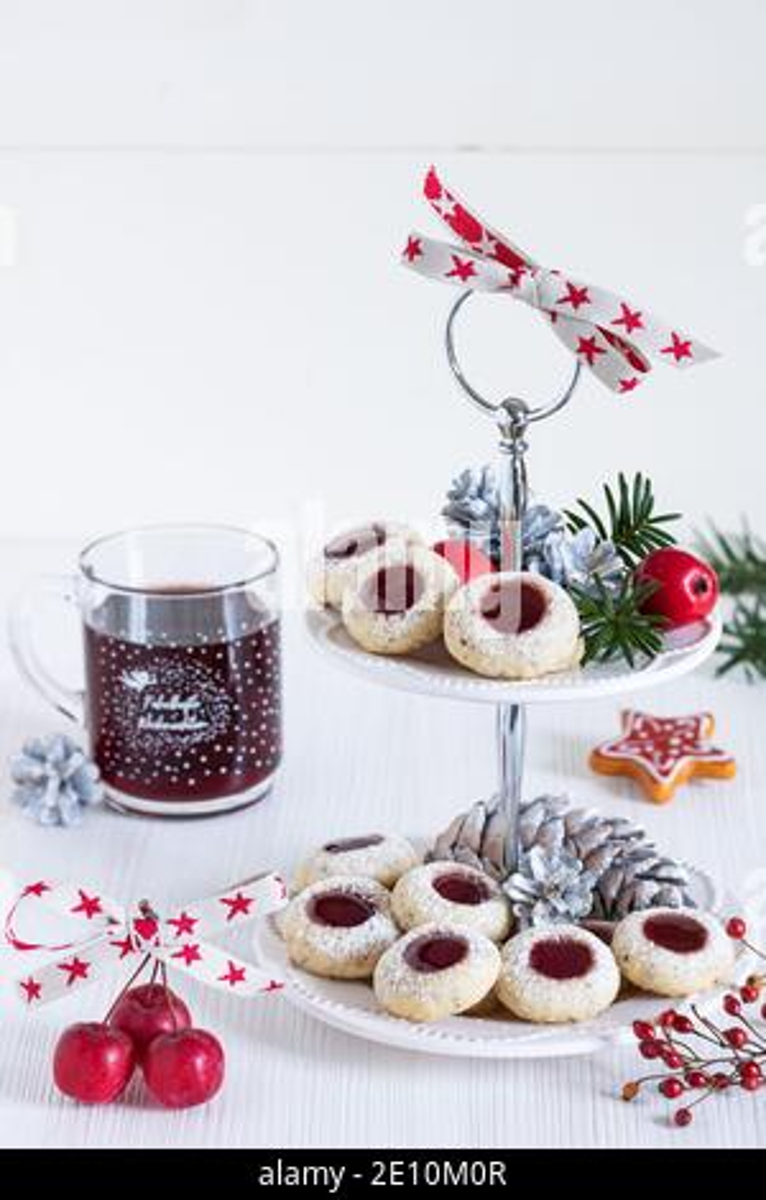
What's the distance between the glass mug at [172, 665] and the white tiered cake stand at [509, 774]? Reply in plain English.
Straight-line distance, the glass mug at [172, 665] to the white tiered cake stand at [509, 774]: 6.1 inches.
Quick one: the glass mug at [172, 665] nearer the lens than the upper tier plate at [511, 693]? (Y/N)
N
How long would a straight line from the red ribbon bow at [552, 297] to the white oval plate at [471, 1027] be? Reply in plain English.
The segment joining the red ribbon bow at [552, 297] and the white oval plate at [471, 1027] has a length of 9.9 inches.
